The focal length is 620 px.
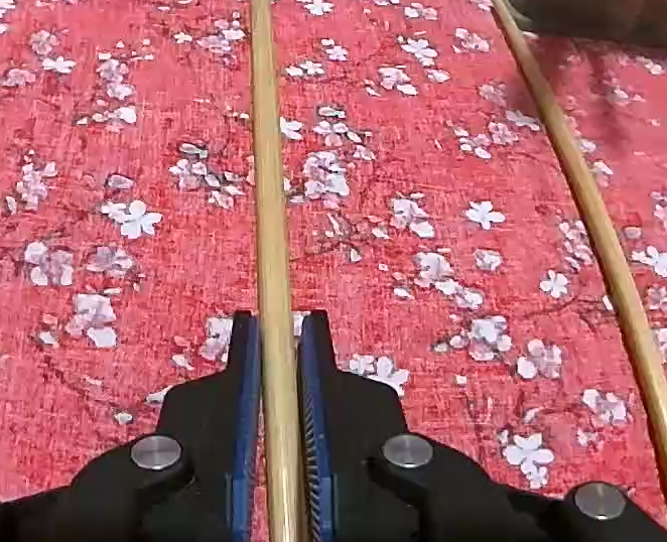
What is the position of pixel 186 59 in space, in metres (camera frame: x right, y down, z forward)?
(-0.043, -0.062, 0.173)

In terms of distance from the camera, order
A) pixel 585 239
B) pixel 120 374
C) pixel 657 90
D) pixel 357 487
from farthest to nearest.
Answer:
pixel 657 90, pixel 585 239, pixel 120 374, pixel 357 487

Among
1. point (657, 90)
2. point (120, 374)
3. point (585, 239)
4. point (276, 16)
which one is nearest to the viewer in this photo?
point (120, 374)

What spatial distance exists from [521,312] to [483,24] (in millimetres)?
119

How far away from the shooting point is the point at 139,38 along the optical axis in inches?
6.84

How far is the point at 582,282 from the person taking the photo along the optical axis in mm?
159

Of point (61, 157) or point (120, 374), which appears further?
point (61, 157)

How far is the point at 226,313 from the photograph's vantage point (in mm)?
135

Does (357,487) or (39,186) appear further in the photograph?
(39,186)

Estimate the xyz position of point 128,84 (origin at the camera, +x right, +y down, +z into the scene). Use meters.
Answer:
(-0.058, -0.052, 0.163)

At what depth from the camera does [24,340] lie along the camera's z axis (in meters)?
0.12

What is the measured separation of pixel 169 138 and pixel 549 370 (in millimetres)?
113

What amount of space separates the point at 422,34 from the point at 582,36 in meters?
0.08

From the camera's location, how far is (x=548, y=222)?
16.8 centimetres

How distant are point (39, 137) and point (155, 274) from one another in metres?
0.05

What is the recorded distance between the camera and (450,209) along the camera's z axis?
0.16 meters

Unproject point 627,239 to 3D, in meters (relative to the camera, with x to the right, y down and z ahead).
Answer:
(0.087, -0.007, 0.171)

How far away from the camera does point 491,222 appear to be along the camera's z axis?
6.43 inches

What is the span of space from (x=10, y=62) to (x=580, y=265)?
0.17 metres

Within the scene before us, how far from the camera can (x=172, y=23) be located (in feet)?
0.59

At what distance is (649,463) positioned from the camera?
135mm

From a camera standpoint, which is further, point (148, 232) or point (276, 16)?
point (276, 16)

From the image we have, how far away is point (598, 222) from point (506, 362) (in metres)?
0.05
